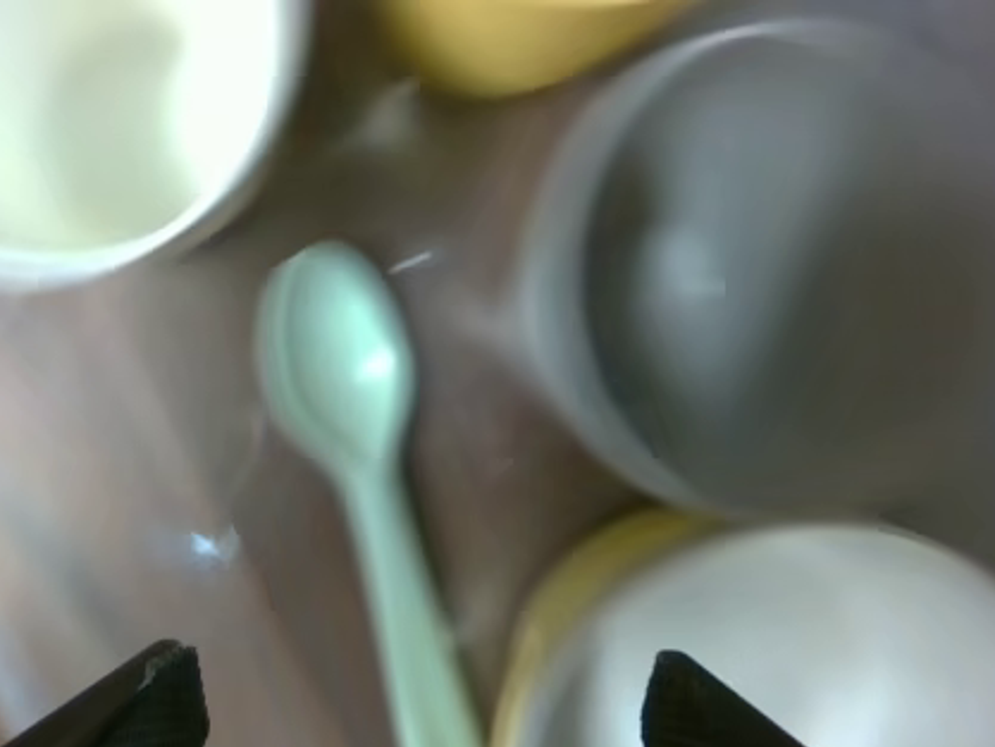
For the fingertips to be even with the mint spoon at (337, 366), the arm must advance 11.6 cm.
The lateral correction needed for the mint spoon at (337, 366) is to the left.
